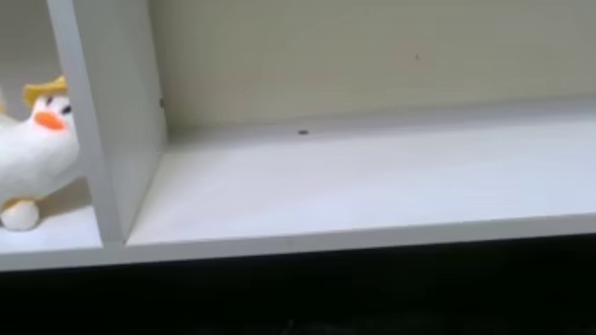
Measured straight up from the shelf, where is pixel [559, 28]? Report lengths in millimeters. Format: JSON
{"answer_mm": 57}

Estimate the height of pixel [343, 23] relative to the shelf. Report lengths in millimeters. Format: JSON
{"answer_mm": 73}

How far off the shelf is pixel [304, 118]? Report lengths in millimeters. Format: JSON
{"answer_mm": 0}

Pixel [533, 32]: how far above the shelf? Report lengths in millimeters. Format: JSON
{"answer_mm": 55}

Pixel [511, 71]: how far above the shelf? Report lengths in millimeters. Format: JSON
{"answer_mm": 26}

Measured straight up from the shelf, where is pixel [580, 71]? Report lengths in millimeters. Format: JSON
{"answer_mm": 21}

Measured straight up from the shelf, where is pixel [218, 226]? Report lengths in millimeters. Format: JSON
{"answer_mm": 0}

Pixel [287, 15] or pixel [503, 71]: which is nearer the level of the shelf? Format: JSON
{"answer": "pixel [503, 71]"}

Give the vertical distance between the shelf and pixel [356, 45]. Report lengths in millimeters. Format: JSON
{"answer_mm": 56}

